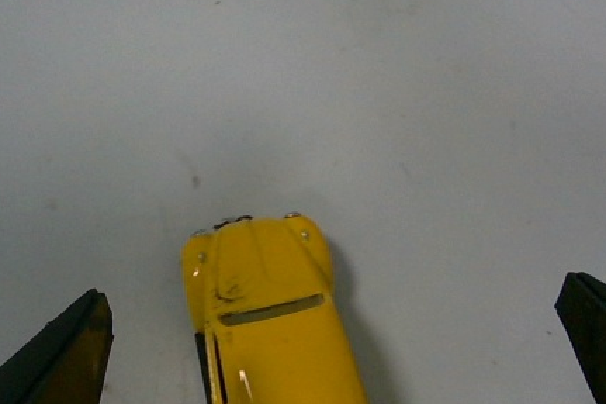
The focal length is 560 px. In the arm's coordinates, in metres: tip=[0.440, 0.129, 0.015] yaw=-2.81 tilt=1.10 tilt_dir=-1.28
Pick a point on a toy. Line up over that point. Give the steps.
Toy: pixel (272, 354)
Spot straight below the gripper: (274, 369)
Offset right in the image ≈ -0.001 m
Offset up in the image ≈ 0.004 m
Image right, in the arm's axes = (cos(yaw), sin(yaw)) = (cos(-2.81), sin(-2.81)) = (-0.946, -0.326)
Image up, in the arm's axes = (-sin(yaw), cos(yaw)) = (0.326, -0.946)
Move = offset right · image right + offset up · image up = -0.001 · (-0.946, -0.326) + 0.004 · (0.326, -0.946) = (0.002, -0.003) m
Goal = tip + move = (0.440, 0.129) + (0.002, -0.003) = (0.442, 0.126) m
Distance to move = √(0.002² + (-0.003)²) = 0.004 m
Lined up before the move (within 0.02 m)? 0.004 < 0.02, so yes
